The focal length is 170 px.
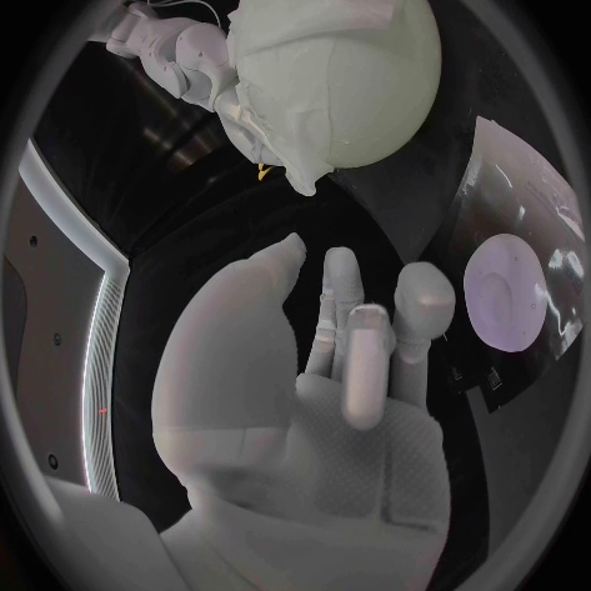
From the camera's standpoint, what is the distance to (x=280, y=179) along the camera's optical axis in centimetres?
87.3

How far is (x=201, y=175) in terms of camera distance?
0.889m

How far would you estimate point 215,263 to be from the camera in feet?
2.520

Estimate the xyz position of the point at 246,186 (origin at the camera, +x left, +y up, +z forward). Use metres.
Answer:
(0.285, 0.511, 0.904)

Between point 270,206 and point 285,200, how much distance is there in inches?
3.11

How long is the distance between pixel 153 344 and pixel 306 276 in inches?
32.99

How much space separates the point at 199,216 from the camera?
937mm

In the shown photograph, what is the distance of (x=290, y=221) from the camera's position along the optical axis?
747 millimetres

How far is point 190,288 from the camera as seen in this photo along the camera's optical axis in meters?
0.756

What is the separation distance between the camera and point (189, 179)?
874 mm

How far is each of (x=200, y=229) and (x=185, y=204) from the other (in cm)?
28.3

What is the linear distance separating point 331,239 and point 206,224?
2.350ft

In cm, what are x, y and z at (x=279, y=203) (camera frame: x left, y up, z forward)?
(8.1, 37.1, 80.6)

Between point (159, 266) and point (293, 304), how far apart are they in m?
0.930

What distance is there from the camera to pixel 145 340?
726 mm

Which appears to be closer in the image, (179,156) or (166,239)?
(179,156)

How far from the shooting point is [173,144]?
689 millimetres

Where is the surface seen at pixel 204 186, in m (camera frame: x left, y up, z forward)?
(0.595, 0.571, 0.940)

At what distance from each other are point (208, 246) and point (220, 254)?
0.375 ft
